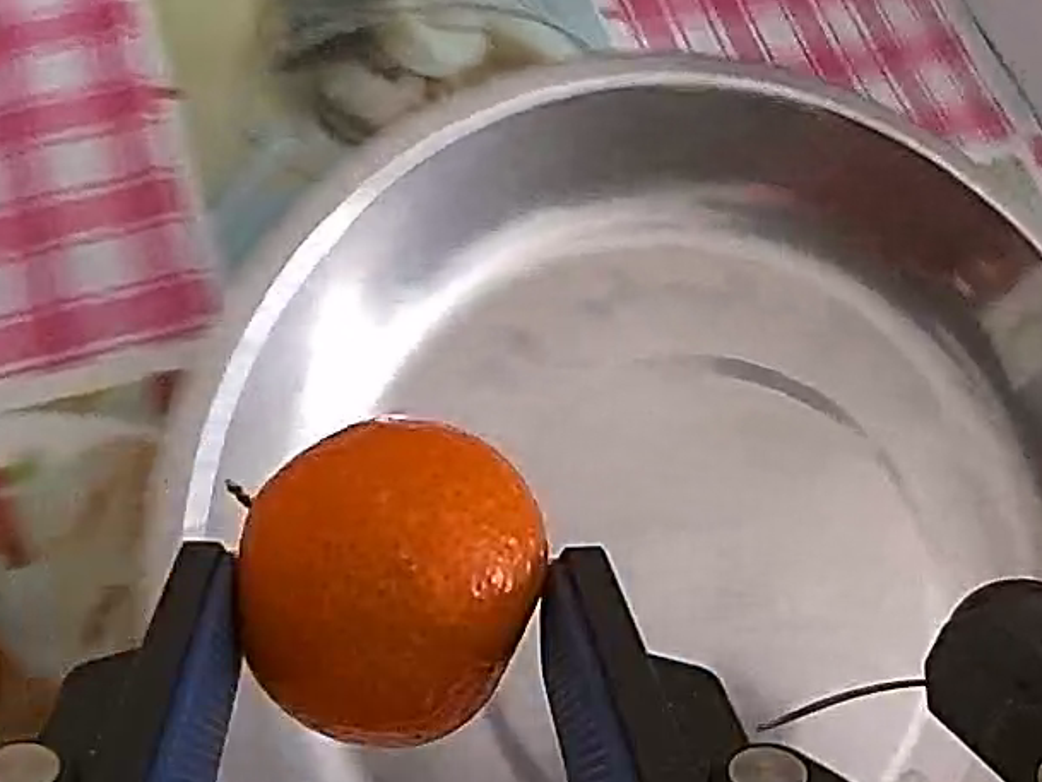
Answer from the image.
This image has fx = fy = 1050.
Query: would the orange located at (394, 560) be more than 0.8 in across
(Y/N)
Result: Y.
